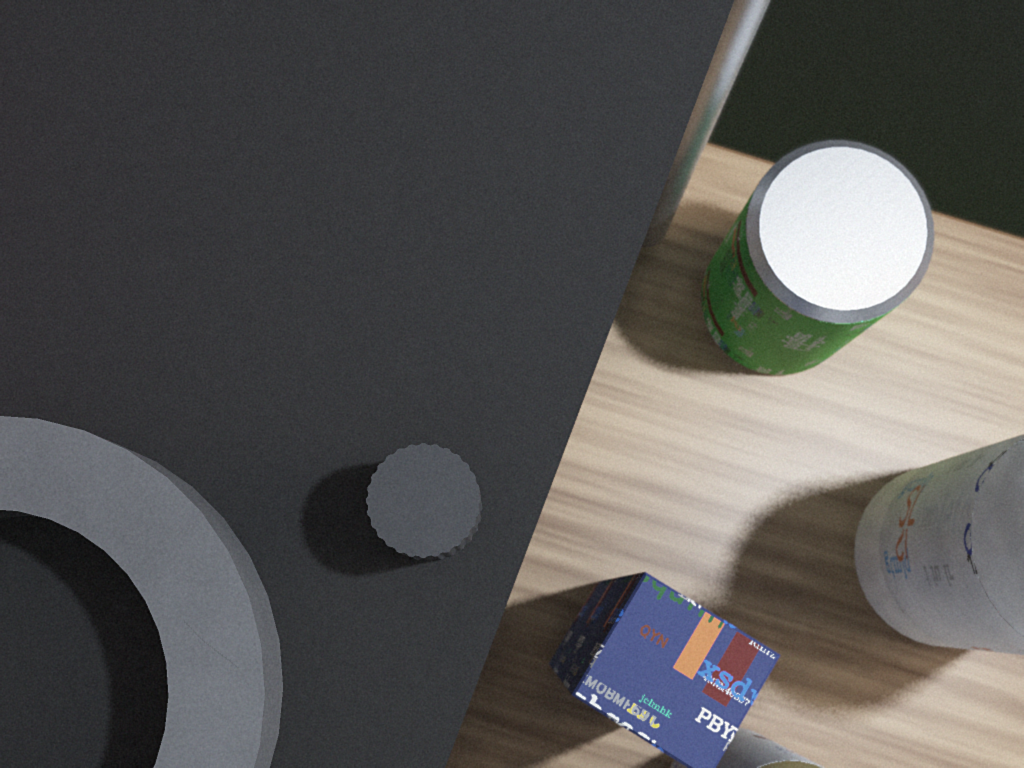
What's the front-to-back distance from the box near (662,667) to the can near (817,256), relative to the camera?
1: 3.9 in
2: 1.8 in
3: 8.3 in
Answer: 1
What's the front-to-back distance from the spot at (962,573) to the spot at (864,511), relative to the camera?
1: 10.3 in
2: 2.9 in
3: 19.6 in
4: 5.4 in
Answer: 4
What's the front-to-back distance from the spot at (201,256) to the spot at (986,465), relative to the camera?
1: 13.5 in
2: 3.4 in
3: 5.4 in
4: 8.5 in
Answer: 3
What's the front-to-back distance from the spot at (920,619) to the spot at (801,141), relative to the camera?
1: 17.6 in
2: 31.8 in
Answer: 2
what is distance of the spot at (119,643) to the camera
1: 12.1 in
2: 73.0 in
3: 22.1 in
4: 40.1 in
Answer: 1
